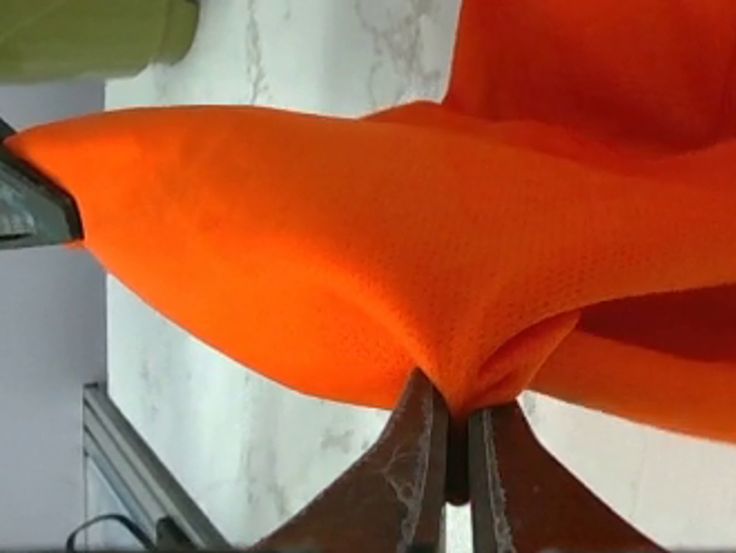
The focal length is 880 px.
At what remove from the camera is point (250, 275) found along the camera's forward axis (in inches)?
7.17

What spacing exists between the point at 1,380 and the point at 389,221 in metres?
0.790

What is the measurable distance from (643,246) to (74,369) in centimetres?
82.2

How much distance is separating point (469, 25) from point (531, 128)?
0.218ft

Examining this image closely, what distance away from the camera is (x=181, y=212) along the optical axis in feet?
0.673

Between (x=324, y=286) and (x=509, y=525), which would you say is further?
(x=324, y=286)

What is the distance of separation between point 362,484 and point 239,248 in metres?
0.095

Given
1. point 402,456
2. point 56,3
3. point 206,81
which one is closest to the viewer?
point 402,456

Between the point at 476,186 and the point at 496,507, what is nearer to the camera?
the point at 496,507

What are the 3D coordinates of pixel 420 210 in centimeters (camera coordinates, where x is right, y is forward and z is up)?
(1.0, 15.6, 1.2)

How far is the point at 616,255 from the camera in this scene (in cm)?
14.8

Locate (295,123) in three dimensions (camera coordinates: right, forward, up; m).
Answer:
(-0.016, 0.202, 0.035)

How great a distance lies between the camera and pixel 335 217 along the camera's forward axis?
6.44 inches

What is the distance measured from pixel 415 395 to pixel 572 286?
33mm

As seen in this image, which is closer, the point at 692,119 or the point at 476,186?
the point at 476,186

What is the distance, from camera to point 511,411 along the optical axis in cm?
12.2

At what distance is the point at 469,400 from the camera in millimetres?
127

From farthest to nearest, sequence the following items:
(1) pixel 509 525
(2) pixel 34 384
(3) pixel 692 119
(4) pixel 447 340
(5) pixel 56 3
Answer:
(2) pixel 34 384 > (5) pixel 56 3 > (3) pixel 692 119 > (4) pixel 447 340 > (1) pixel 509 525

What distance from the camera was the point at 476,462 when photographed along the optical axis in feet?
0.330

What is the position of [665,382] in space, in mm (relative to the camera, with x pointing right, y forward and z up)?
(62, 175, -22)

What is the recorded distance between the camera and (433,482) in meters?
0.099

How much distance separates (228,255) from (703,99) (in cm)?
15.7

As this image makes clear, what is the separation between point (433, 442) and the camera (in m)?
0.110
